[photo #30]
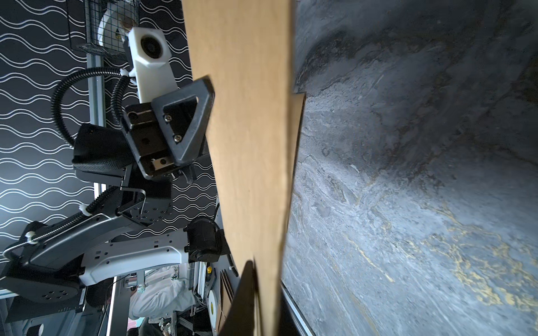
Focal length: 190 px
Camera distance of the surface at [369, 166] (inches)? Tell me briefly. Somewhere near 8.5 inches.
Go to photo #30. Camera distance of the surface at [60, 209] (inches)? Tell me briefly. 22.5 inches from the camera.
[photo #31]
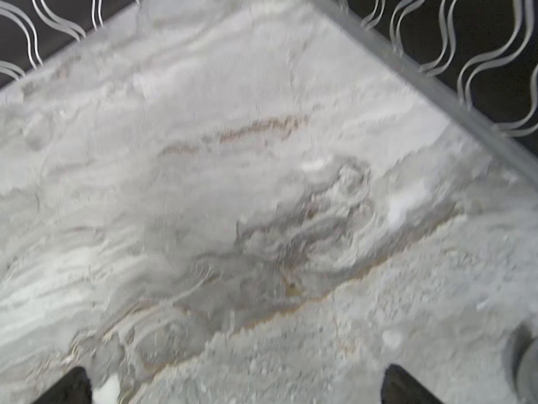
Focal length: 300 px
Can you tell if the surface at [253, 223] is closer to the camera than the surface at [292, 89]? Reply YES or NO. YES.
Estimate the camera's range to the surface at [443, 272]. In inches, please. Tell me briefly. The surface at [443, 272] sits about 7.4 inches away.
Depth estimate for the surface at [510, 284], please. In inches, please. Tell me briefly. Looks like 7.2 inches.
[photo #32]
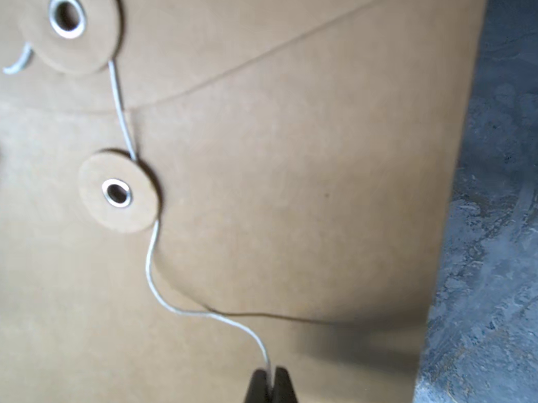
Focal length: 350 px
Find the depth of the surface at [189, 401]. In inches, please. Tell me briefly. I'd estimate 4.7 inches.
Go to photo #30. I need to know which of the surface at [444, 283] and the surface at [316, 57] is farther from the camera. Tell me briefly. It would be the surface at [316, 57].
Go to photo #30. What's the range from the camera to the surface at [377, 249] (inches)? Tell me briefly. Its depth is about 8.1 inches.
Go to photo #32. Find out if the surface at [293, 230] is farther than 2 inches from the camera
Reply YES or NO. YES.
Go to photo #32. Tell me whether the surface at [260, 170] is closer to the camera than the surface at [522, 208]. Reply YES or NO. YES.
